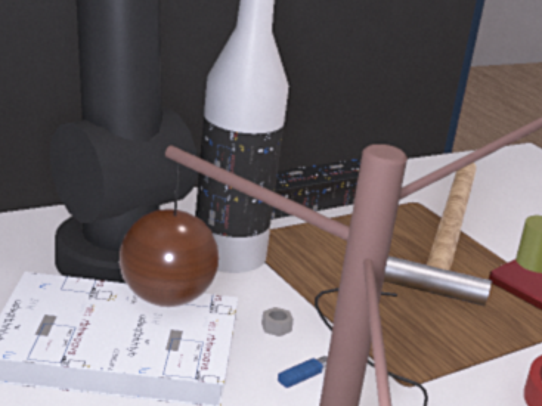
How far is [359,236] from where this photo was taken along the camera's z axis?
20.77 inches

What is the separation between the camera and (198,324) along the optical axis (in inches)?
32.55

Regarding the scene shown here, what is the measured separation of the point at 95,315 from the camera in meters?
0.822

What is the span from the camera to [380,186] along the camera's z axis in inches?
20.12

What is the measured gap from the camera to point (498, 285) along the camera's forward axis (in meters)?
0.983

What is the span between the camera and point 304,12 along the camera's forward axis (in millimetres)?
1322

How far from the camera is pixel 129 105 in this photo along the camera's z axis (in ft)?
2.780

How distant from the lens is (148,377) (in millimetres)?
758

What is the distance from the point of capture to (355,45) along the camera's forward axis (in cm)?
139.0
